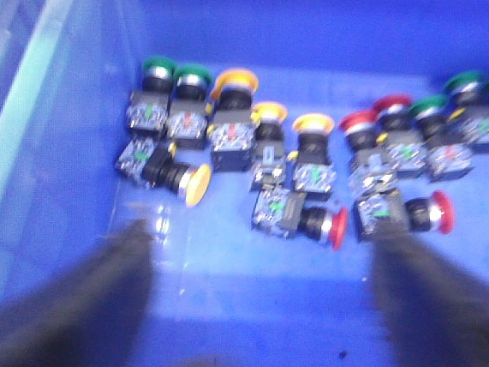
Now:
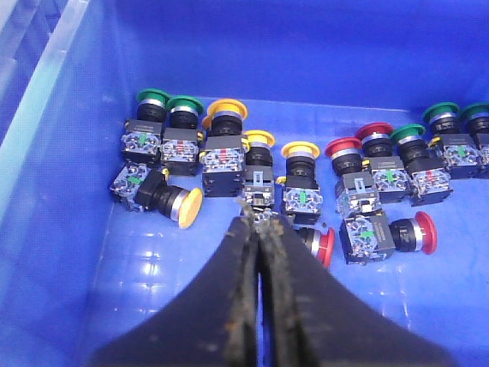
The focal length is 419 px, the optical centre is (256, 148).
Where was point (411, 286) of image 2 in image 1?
hidden
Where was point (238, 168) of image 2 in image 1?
[247, 145]
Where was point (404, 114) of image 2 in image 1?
[425, 83]
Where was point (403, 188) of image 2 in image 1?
[421, 165]
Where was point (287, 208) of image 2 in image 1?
[298, 186]
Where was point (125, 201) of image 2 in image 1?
[132, 178]
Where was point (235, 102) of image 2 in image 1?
[245, 73]
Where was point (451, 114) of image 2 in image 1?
[475, 85]
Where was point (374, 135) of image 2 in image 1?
[392, 107]
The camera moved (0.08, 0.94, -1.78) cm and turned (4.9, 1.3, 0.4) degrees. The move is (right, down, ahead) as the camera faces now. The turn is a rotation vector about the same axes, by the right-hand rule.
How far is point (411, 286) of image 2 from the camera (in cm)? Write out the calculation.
In image 1: hidden, so can't triangulate
Estimated depth ≈ 37.1 cm
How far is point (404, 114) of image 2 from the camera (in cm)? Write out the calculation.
In image 1: (425, 83)
Lens distortion: small
Corrected for the turn = (425, 83) rotated by (-4.9, -1.3, -0.4) degrees = (412, 119)
Shift in x = 412 - 404 = 8 px, too small to triangulate
Estimated depth ≈ 48.1 cm
